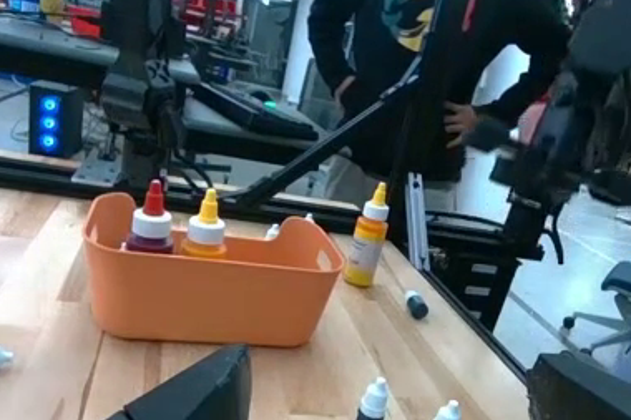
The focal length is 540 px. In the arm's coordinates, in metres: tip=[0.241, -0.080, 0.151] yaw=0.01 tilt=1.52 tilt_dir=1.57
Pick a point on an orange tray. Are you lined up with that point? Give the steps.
Orange tray: pixel (248, 297)
Going straight down, the gripper lands: below the image
Gap right in the image: about -0.060 m
Gap up in the image: about 0.299 m
Image right, in the arm's axes = (cos(yaw), sin(yaw)) = (cos(0.01), sin(0.01)) = (1.000, 0.010)
Image up, in the arm's axes = (-sin(yaw), cos(yaw)) = (-0.010, 1.000)
Move = gap right * image right + gap up * image up = -0.060 * (1.000, 0.010) + 0.299 * (-0.010, 1.000) = (-0.063, 0.298) m
Goal = tip + move = (0.241, -0.080) + (-0.063, 0.298) = (0.178, 0.218) m
Distance to move = sqrt((-0.063)^2 + 0.298^2) = 0.305 m
Lined up (within 0.02 m)? 0.305 >= 0.02, so no
